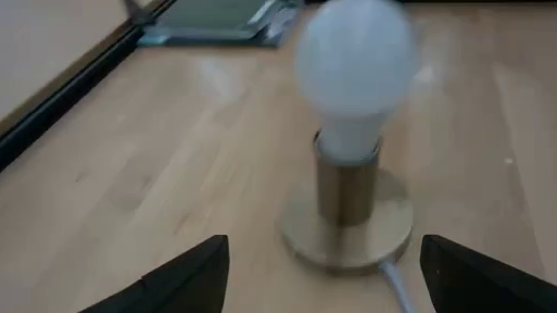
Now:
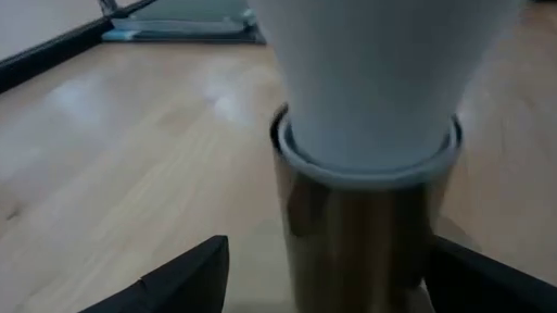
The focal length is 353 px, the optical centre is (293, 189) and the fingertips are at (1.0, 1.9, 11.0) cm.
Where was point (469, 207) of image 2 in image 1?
[410, 156]
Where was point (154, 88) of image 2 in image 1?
[198, 91]
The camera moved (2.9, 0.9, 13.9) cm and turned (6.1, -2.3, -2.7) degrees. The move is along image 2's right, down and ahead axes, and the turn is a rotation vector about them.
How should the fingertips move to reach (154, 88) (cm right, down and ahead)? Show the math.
In image 1: (198, 91)
Lens distortion: small
With the camera's turn undone = (198, 91) rotated by (-6.1, 2.3, 2.7) degrees = (219, 127)
Shift in x = 219 - 154 = 65 px
Pixels from centre = 219 - 293 = -74 px
Depth = (focal length × move right - pixels from centre × move ahead) / shift = (353 × 2.9 - (-74) × 13.9) / 65 = (1023.7 - (-1028.6)) / 65 = 2052.3 / 65 = 31.6 cm
Right of the camera = (x - centre x) × depth / focal length = (154 - 293) × 31.6 / 353 = -12.4 cm
Down from the camera = (y - centre y) × depth / focal length = (88 - 189) × 31.6 / 353 = -9.0 cm
From the fingertips = (right, down, depth) - fingertips = (-12.4, -9.0, 31.6) - (1.0, 1.9, 11.0) = (-13.4, -10.9, 20.6) cm
Between the fingers? no
